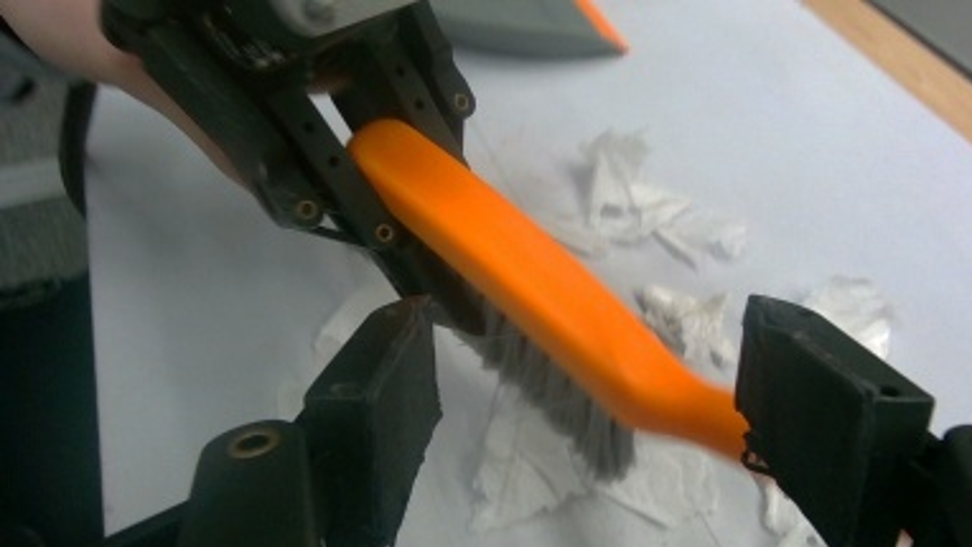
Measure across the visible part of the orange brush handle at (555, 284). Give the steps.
Real size ≈ 2.2 cm
Opposite edges: (519, 327), (575, 262)
Size in pixels = √((575 − 519)² + (327 − 262)²) = 86 px
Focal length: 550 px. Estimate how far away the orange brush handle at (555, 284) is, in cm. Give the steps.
Depth = focal length × real size ÷ size in pixels = 550 × 2.2 ÷ 86 = 14.1 cm
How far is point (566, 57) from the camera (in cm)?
36.4
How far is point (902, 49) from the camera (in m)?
0.443
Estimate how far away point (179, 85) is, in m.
0.131
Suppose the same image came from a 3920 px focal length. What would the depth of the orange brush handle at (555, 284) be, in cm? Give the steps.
Depth = focal length × real size ÷ size in pixels = 3920 × 2.2 ÷ 86 = 100.3 cm
